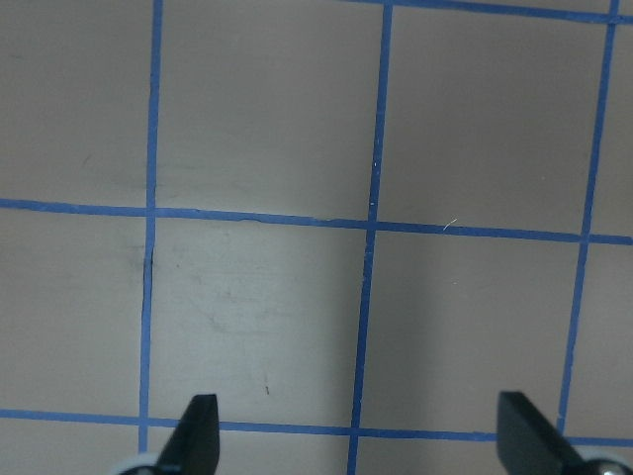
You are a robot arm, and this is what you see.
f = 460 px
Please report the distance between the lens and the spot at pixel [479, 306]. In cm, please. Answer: 51.8 cm.
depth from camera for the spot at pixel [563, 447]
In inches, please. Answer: About 4.4 in.
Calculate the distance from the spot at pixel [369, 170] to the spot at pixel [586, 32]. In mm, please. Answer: About 277 mm.
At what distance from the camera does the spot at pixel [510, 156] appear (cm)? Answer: Roughly 50.3 cm.
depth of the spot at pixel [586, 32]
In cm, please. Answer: Looks like 49.2 cm.
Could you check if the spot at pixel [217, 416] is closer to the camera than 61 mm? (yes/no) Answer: No.
